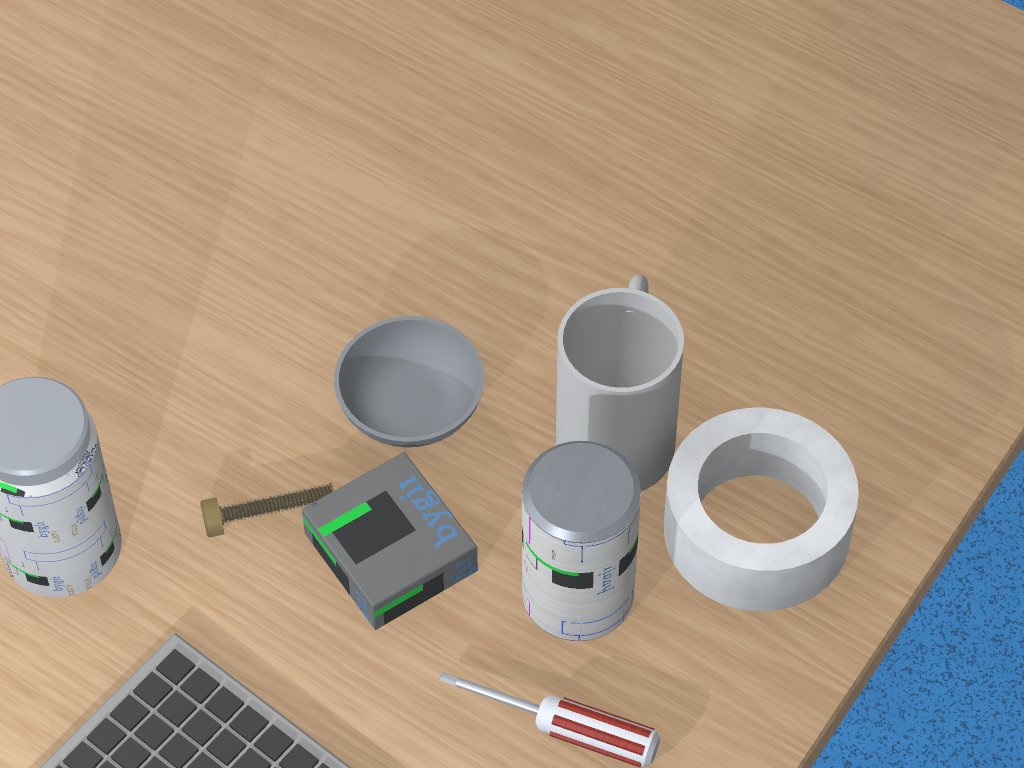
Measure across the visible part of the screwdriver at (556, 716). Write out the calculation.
Actual size ≈ 13.2 cm
Opposite edges: (440, 676), (656, 751)
Size in pixels = √((656 - 440)² + (751 - 676)²) = 229 px
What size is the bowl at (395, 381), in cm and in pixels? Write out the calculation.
Actual size ≈ 9.1 cm
Opposite edges: (334, 381), (483, 381)
Size in pixels = 483 - 334 = 149 px
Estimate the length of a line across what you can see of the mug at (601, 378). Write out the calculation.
Actual size ≈ 7.1 cm
Opposite edges: (557, 375), (679, 385)
Size in pixels = √((679 - 557)² + (385 - 375)²) = 122 px
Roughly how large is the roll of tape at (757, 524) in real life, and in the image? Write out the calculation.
Actual size ≈ 12.1 cm
Opposite edges: (745, 609), (774, 409)
Size in pixels = √((774 - 745)² + (609 - 409)²) = 202 px
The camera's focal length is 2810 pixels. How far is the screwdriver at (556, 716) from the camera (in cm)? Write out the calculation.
Distance from the camera = focal length · actual size / size in pixels = 2810 · 13.2 / 229 = 162.0 cm
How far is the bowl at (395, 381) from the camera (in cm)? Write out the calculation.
Distance from the camera = focal length · actual size / size in pixels = 2810 · 9.1 / 149 = 171.6 cm
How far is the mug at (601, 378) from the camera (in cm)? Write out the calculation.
Distance from the camera = focal length · actual size / size in pixels = 2810 · 7.1 / 122 = 163.5 cm
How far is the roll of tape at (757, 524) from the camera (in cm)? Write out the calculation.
Distance from the camera = focal length · actual size / size in pixels = 2810 · 12.1 / 202 = 168.3 cm
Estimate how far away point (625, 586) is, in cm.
160.9
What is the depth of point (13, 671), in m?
1.632
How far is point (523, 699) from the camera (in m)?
1.621
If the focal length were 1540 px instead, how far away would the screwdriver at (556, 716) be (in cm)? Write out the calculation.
Distance from the camera = focal length · actual size / size in pixels = 1540 · 13.2 / 229 = 88.8 cm
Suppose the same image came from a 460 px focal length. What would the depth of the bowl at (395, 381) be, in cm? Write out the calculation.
Distance from the camera = focal length · actual size / size in pixels = 460 · 9.1 / 149 = 28.1 cm
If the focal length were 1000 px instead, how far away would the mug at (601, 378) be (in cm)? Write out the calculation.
Distance from the camera = focal length · actual size / size in pixels = 1000 · 7.1 / 122 = 58.2 cm
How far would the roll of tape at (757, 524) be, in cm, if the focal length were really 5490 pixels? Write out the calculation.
Distance from the camera = focal length · actual size / size in pixels = 5490 · 12.1 / 202 = 328.9 cm
